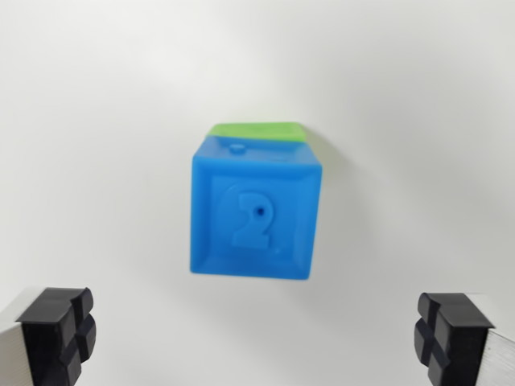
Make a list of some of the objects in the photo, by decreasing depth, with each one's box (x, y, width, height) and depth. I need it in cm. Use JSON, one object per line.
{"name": "green toy block", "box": [208, 122, 98, 20], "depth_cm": 23.6}
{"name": "blue toy block", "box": [191, 136, 131, 143], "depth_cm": 17.3}

